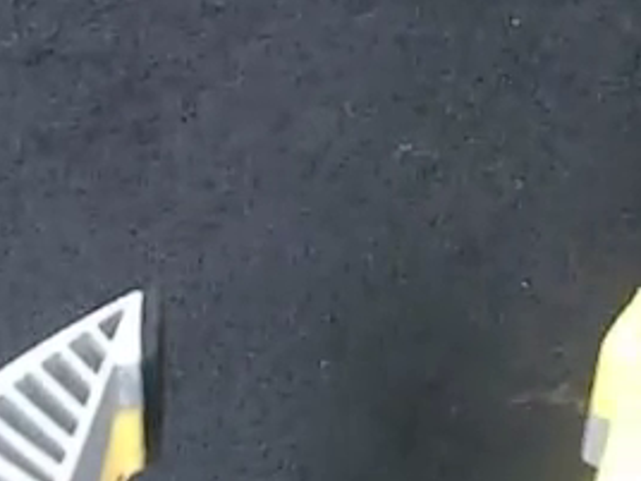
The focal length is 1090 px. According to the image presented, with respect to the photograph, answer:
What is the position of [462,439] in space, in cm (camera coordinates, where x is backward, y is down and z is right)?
(-20.2, 3.5, 2.5)

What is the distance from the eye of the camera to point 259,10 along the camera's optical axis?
0.197 meters

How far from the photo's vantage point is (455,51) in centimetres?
20.2

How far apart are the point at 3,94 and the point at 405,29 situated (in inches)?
2.93

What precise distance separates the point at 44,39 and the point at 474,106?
80mm

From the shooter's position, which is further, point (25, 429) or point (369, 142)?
point (369, 142)

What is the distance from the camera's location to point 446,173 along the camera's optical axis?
20.2 centimetres

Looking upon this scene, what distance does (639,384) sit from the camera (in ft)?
0.356

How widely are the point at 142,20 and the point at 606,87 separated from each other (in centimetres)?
8.6

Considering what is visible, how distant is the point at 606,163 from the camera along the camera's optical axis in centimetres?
20.6

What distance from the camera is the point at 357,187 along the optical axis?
0.654 ft

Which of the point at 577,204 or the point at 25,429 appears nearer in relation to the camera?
the point at 25,429

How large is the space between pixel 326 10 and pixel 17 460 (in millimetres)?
121

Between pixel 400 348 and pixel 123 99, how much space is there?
0.067m

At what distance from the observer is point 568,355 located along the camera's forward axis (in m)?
0.205

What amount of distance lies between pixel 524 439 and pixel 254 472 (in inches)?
1.92

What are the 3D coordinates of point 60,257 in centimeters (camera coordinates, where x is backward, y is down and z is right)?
(-19.2, 0.3, -4.6)

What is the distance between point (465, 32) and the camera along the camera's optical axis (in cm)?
20.2

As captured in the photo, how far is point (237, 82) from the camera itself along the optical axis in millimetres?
196

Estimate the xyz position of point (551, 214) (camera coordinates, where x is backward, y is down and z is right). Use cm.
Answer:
(-20.4, -0.5, 4.2)
